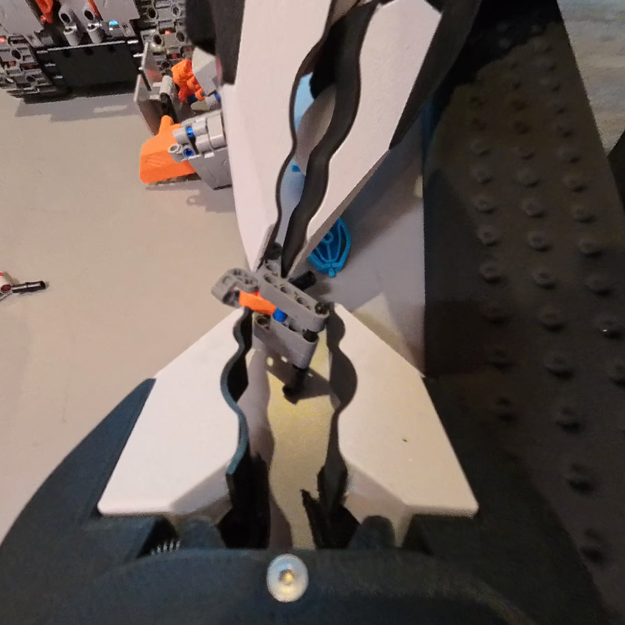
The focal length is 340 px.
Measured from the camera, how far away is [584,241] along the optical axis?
18.1 centimetres

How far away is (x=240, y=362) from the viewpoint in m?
0.100

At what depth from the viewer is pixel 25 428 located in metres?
0.149

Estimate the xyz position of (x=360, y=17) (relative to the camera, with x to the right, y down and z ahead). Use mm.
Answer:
(14, -91, 118)

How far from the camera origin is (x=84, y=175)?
234 mm

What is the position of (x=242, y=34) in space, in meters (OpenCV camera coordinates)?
(-0.021, -0.079, 0.105)

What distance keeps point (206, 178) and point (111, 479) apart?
190 millimetres

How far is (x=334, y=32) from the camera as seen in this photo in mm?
136

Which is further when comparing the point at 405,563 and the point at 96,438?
the point at 96,438

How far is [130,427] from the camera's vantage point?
7.3cm

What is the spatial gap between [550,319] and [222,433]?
15.4cm

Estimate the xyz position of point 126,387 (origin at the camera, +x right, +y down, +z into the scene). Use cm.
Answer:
(-9.5, 3.9, 16.0)

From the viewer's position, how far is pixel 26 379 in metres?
0.161

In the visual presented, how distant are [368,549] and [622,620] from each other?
121mm

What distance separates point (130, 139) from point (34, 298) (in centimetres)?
13.8

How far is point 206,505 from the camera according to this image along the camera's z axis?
0.205 feet

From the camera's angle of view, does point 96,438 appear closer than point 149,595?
No

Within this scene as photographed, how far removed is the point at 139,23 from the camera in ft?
0.795

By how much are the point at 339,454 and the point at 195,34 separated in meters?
0.145
